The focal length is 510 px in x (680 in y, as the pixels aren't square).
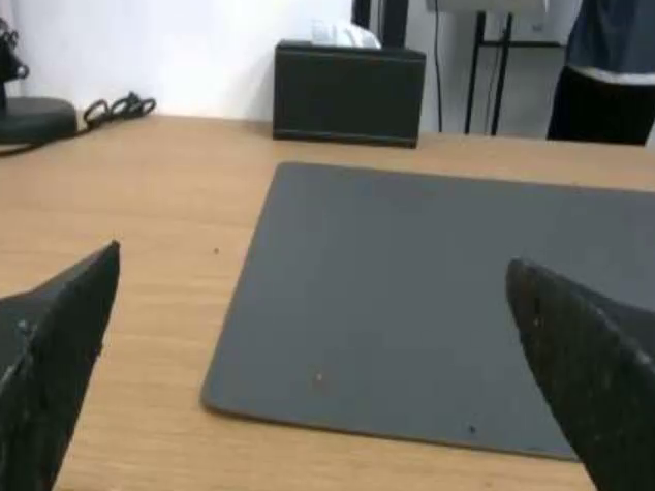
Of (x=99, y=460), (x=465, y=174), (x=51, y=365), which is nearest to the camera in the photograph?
(x=51, y=365)

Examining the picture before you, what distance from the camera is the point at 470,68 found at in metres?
2.856

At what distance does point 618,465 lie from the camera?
96 mm

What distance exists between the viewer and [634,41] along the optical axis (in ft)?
6.188

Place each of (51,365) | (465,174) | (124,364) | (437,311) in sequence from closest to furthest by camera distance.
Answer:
(51,365) < (124,364) < (437,311) < (465,174)

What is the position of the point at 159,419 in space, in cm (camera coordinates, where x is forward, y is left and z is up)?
(22.7, 7.9, -6.1)

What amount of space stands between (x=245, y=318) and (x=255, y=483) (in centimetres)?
10.7

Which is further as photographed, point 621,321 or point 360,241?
point 360,241

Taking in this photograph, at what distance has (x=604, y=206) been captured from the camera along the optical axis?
54.2 centimetres

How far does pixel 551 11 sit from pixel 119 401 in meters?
2.919

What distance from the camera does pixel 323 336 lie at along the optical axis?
0.295 metres

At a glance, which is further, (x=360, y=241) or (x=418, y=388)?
(x=360, y=241)

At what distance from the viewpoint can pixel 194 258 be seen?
0.368 m

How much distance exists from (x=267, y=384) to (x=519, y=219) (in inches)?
12.51

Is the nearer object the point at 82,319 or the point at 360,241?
the point at 82,319

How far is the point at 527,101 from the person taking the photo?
9.627 feet

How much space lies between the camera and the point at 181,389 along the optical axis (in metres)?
0.247

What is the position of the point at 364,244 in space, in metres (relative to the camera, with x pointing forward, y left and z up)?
(0.410, -0.028, 0.000)

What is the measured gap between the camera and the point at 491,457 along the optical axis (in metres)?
0.231

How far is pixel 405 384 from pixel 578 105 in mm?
2083

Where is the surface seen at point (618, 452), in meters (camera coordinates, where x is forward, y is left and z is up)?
(0.096, -0.052, -0.028)

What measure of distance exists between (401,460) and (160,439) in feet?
0.353

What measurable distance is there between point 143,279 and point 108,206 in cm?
13.7
